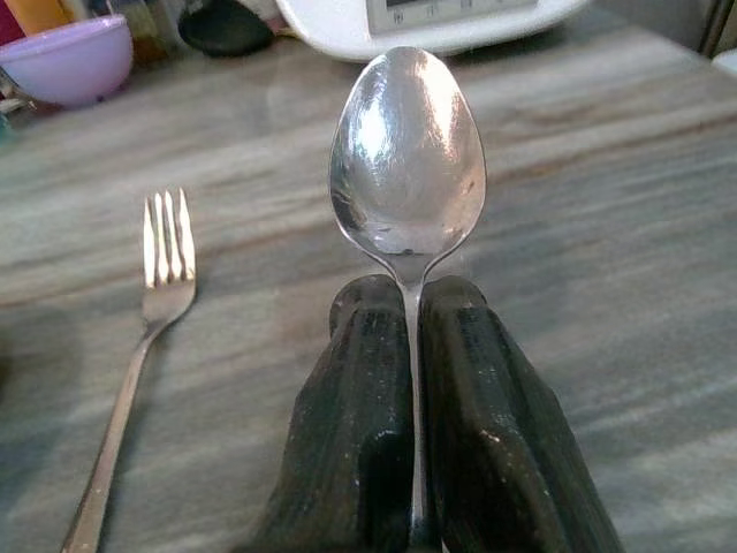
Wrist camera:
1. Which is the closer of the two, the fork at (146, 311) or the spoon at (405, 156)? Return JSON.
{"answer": "spoon"}
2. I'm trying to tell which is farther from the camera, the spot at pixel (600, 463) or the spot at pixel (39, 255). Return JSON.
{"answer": "spot at pixel (39, 255)"}
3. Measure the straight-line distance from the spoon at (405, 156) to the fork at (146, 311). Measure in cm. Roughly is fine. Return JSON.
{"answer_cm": 12}
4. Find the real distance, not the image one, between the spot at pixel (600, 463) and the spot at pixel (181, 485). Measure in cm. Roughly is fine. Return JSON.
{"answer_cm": 10}
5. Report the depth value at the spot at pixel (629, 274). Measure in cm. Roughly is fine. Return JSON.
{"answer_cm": 14}
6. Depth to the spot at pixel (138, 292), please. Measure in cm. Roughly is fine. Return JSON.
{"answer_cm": 18}
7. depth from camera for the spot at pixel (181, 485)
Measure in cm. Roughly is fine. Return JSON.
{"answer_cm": 12}
